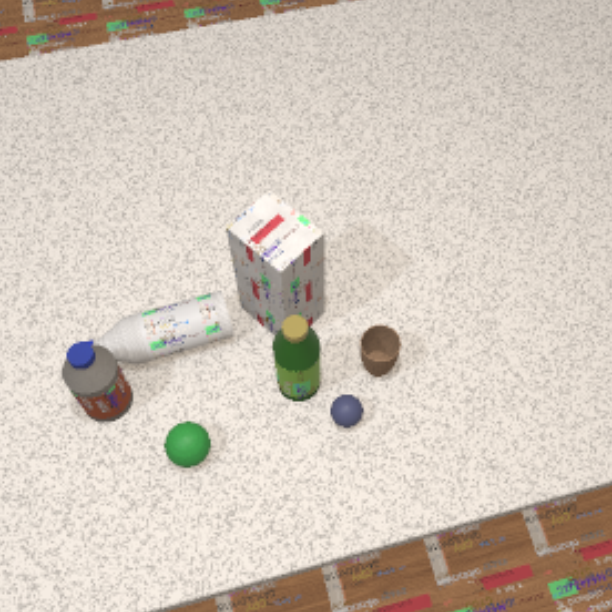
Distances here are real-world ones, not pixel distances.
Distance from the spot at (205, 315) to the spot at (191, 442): 168 mm
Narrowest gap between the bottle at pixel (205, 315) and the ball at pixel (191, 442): 99 mm
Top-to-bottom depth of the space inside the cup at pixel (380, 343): 66 mm
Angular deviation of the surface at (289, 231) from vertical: 90 deg
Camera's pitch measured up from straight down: 27 deg
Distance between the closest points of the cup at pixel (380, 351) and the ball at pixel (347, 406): 41 mm
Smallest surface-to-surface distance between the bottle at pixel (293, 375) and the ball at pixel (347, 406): 30 mm
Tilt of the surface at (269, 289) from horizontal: 90 deg
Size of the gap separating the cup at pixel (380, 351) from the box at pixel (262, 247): 80 mm
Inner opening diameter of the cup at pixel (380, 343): 50 mm
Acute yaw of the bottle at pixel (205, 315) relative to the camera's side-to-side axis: 17 deg
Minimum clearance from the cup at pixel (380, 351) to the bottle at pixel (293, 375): 54 mm
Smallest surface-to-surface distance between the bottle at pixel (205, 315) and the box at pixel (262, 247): 21 mm
